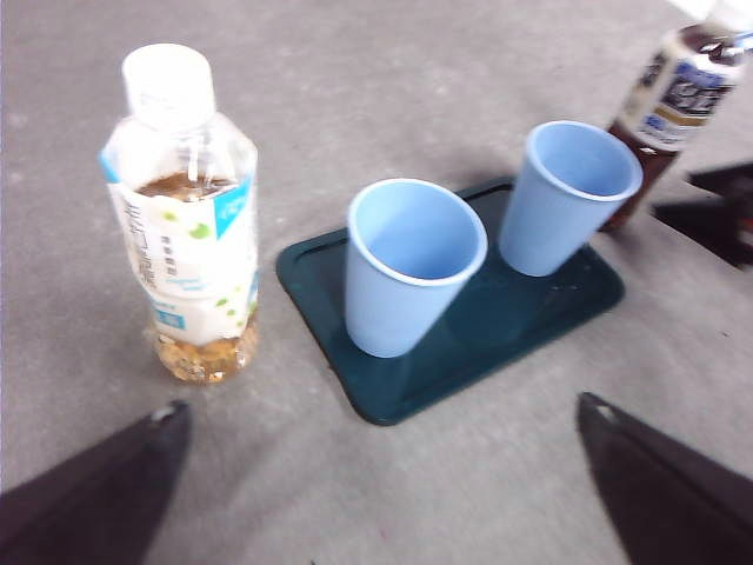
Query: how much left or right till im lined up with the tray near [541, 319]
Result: 126 mm to the right
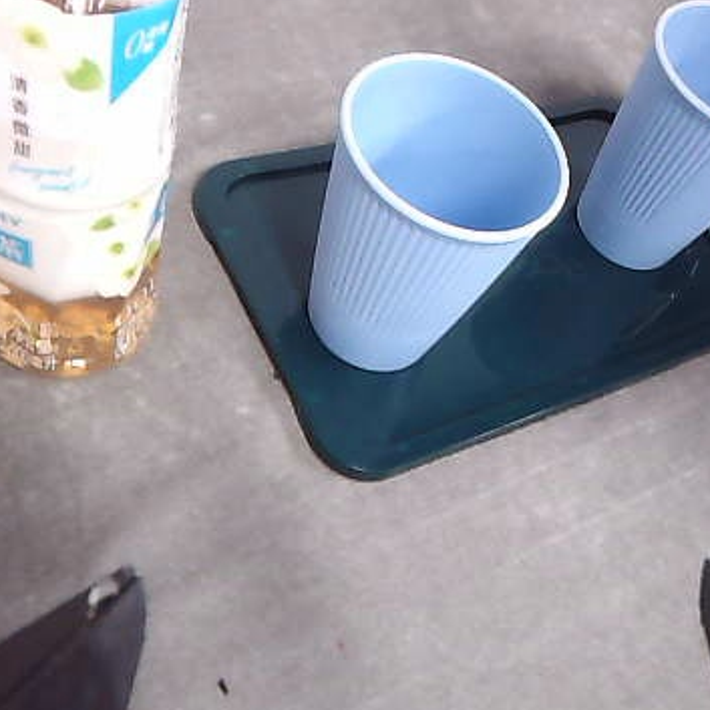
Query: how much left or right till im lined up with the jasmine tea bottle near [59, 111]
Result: 93 mm to the left
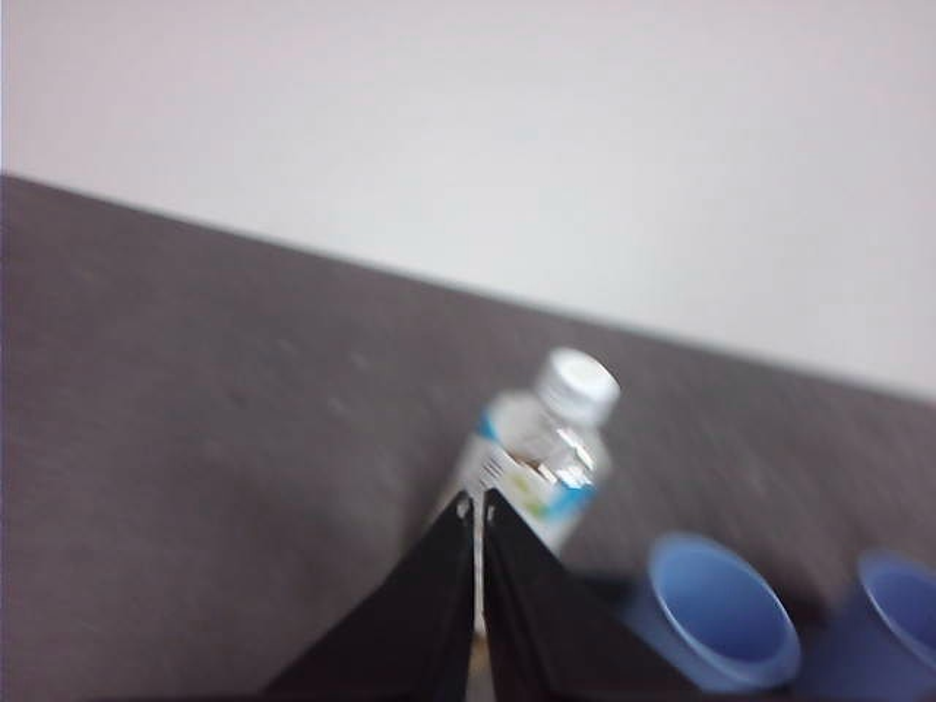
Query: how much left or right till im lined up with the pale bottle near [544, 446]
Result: 29 mm to the right
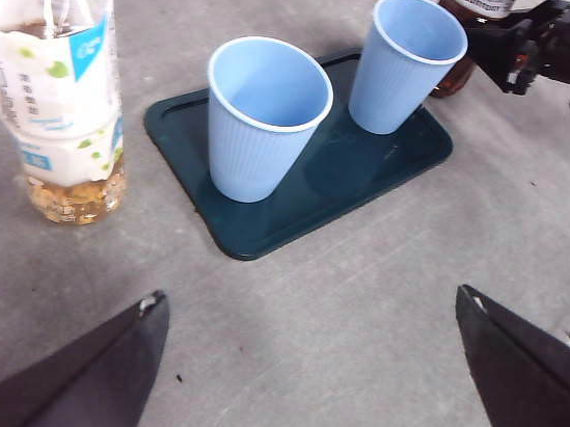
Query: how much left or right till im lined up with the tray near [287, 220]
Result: 23 mm to the left
